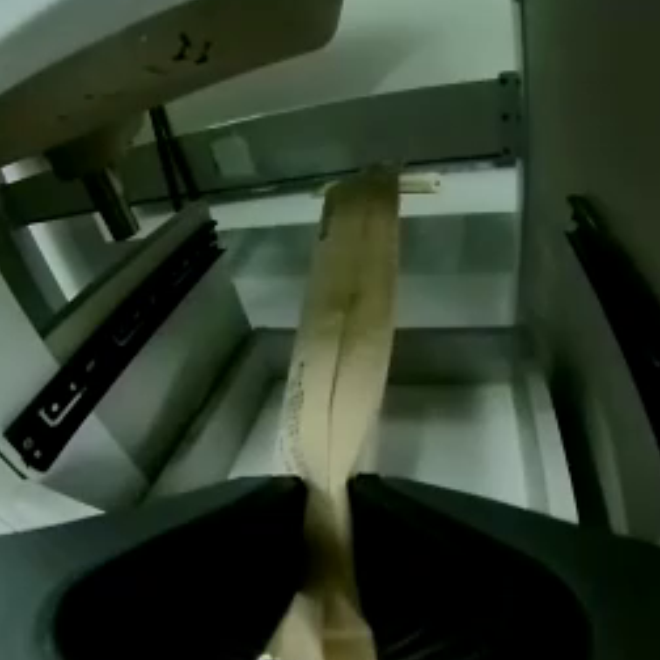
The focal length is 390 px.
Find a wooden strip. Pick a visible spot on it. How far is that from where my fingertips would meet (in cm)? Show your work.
Where the fingertips would meet: pixel (300, 469), depth ~ 10.7 cm
Wooden strip: pixel (347, 320), depth ~ 12.4 cm
Ahead = object depth - fingertip depth = 12.4 - 10.7 = 1.7 cm
Right of the fingertips ~ 1.4 cm
Down from the fingertips ~ -4.1 cm
Total distance = sqrt(ahead**2 + right**2 + down**2) = sqrt(1.7**2 + 1.4**2 + (-4.1)**2) = 4.7 cm
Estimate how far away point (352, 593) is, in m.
0.095
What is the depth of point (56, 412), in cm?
18.0
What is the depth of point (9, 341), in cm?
16.0
